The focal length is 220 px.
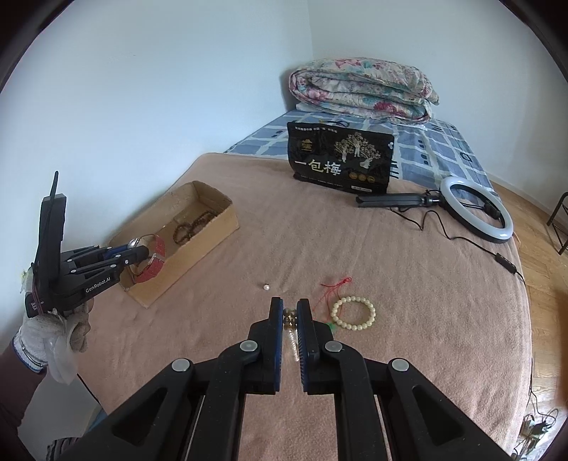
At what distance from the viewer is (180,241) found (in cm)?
41.5

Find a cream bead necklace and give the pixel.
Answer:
(292, 342)

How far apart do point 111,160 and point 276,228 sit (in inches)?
17.88

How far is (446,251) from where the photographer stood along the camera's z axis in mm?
345

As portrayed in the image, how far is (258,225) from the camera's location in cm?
43.6

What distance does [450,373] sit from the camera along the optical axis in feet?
0.674

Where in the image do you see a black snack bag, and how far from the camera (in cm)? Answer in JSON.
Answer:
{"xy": [341, 161], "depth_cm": 43.9}

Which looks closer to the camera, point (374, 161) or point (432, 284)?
point (432, 284)

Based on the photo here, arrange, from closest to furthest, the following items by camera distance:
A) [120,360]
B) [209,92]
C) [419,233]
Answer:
[120,360] < [419,233] < [209,92]

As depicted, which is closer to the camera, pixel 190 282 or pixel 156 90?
pixel 190 282

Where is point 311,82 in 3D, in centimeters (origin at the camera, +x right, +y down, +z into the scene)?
(13.1, -82.2, 86.3)

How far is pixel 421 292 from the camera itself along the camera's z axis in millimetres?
300

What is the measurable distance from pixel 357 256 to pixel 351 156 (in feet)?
0.709

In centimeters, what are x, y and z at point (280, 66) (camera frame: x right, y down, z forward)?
(-2.5, -93.8, 85.2)

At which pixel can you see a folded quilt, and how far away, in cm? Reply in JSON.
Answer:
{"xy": [362, 90], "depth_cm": 81.3}

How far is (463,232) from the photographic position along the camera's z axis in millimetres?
369

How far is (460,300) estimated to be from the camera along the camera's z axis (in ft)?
0.904

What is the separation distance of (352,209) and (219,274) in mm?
298

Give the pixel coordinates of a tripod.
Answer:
[476,209]

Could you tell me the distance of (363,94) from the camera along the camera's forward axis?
829 mm

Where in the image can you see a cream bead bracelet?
(353, 314)

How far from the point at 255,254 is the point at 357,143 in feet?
0.988
